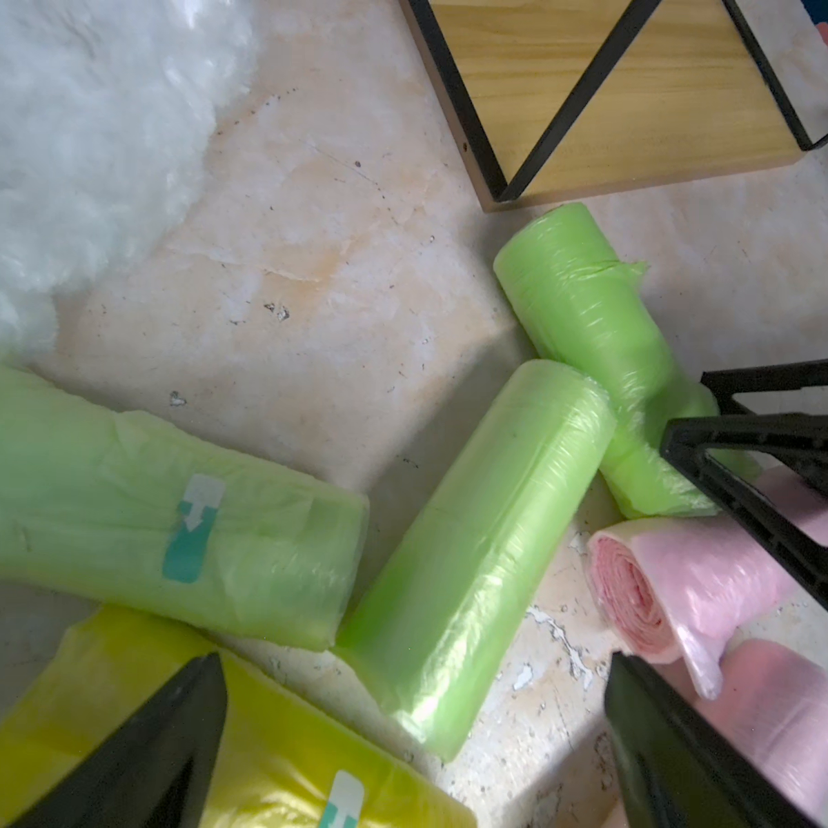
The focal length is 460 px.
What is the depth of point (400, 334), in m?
0.22
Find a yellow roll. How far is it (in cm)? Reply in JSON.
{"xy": [286, 760], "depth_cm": 12.7}
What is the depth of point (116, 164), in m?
0.13
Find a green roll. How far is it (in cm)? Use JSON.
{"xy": [586, 316], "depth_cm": 19.7}
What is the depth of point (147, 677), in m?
0.12
